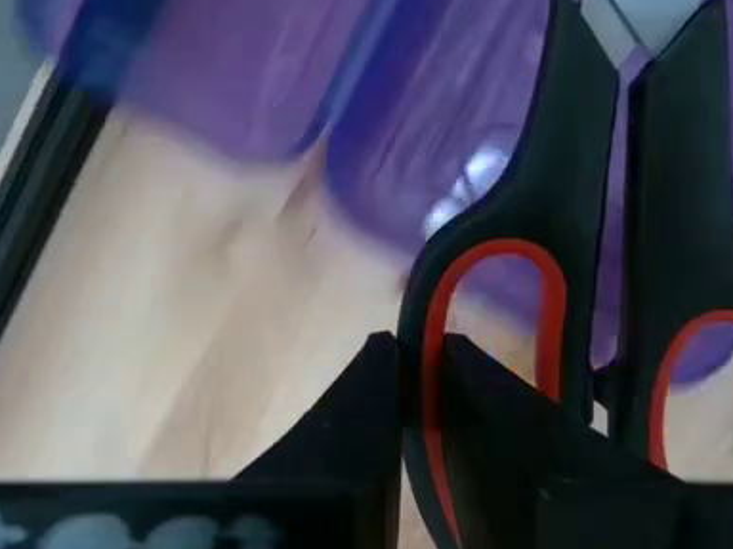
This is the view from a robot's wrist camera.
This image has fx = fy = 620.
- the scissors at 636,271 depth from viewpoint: 98 mm
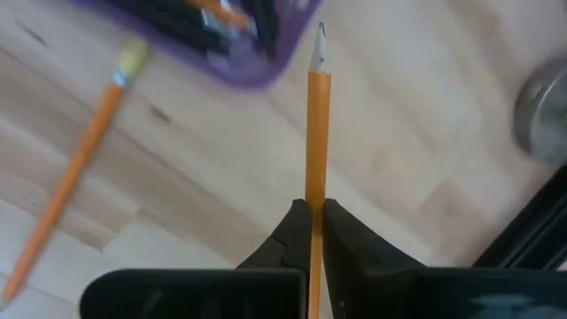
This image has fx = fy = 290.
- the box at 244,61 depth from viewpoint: 186 mm
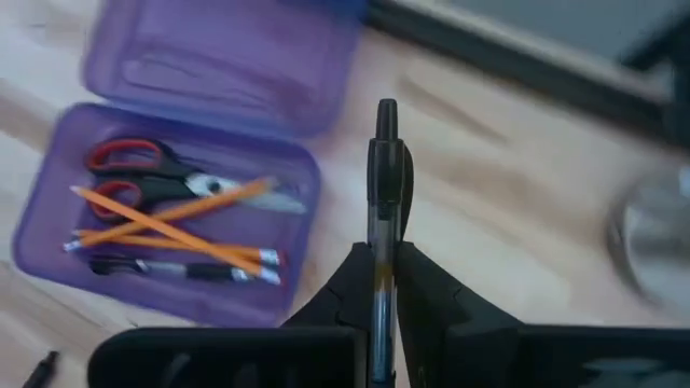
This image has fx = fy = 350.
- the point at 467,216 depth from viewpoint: 265 mm
